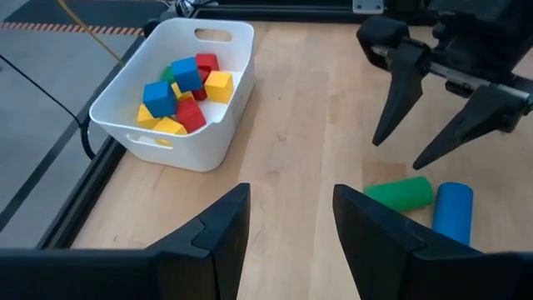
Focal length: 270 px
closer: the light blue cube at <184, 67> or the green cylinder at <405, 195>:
the green cylinder
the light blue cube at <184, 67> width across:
29 mm
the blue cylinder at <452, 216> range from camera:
243 mm
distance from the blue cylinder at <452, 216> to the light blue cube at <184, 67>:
332 mm
